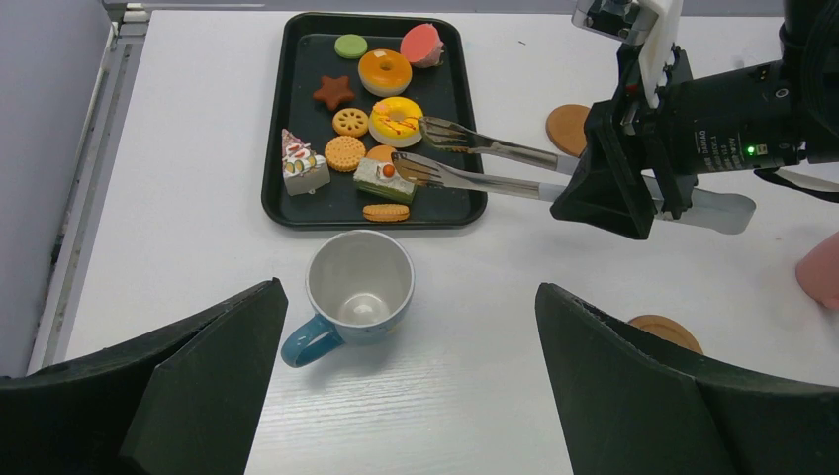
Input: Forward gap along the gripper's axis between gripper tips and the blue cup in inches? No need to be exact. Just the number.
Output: 5
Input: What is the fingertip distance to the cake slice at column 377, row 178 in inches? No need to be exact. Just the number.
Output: 12
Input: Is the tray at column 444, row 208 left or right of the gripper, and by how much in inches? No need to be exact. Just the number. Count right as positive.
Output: +1
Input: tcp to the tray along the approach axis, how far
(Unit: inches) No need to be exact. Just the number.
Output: 10
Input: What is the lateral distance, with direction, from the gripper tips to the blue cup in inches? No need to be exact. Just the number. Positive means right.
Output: -2
